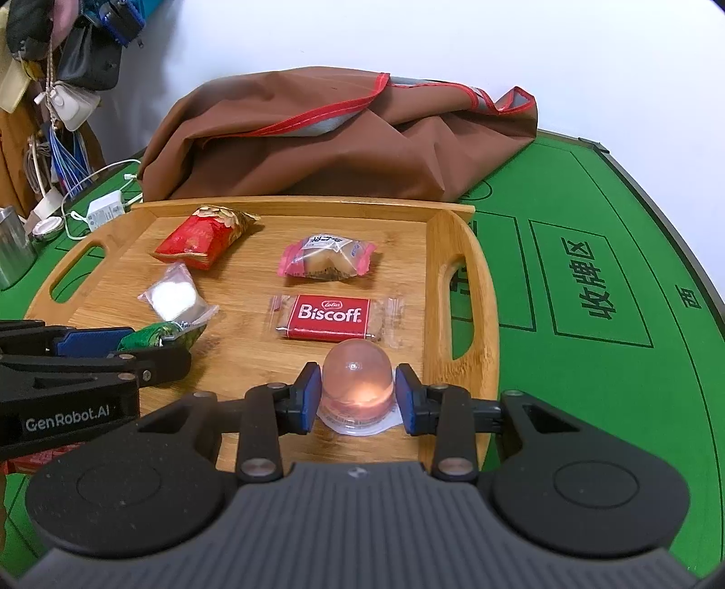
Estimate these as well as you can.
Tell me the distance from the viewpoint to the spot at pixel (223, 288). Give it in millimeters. The depth is 237 millimeters.
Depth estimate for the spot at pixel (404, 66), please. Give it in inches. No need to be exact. That's 23 inches.
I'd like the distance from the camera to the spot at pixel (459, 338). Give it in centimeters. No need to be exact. Its depth is about 21 centimeters.
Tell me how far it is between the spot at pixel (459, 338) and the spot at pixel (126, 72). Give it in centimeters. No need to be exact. 115 centimeters or so.
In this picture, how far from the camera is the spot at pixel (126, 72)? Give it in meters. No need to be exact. Depth: 0.69 meters.
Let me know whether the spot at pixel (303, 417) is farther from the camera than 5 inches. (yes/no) No.
